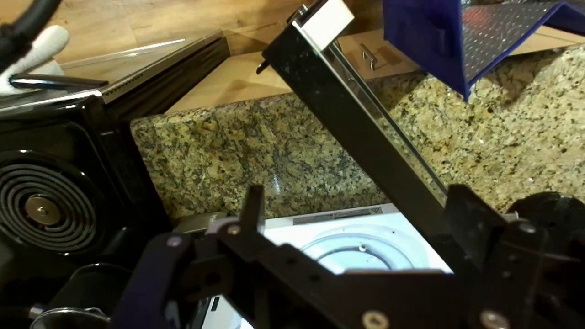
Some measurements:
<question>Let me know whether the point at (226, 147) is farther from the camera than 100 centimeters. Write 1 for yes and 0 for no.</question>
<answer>0</answer>
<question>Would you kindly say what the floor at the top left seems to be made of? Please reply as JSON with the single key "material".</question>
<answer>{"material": "wood"}</answer>
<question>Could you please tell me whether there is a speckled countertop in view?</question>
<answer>Yes, there is a speckled countertop in view.</answer>
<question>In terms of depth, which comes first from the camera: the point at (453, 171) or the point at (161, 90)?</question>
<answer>the point at (453, 171)</answer>
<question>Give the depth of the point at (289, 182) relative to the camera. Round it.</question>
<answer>63 centimeters</answer>
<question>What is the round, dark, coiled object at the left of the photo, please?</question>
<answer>A stove's coil burner</answer>
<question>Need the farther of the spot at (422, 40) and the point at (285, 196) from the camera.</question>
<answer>the point at (285, 196)</answer>
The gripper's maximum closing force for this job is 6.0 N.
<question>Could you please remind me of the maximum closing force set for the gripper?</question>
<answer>The gripper's maximum closing force is set to 6.0 N.</answer>
